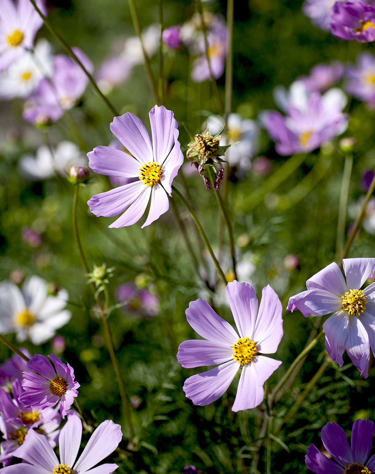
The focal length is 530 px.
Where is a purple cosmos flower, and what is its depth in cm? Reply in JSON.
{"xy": [233, 347], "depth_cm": 31.0}
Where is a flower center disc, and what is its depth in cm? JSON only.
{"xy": [353, 302], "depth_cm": 30.1}
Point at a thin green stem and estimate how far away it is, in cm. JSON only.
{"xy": [225, 220], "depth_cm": 31.4}
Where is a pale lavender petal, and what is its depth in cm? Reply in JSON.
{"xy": [269, 321], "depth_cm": 29.3}
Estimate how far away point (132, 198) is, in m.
0.34
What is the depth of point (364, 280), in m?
0.30
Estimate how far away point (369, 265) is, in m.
0.30
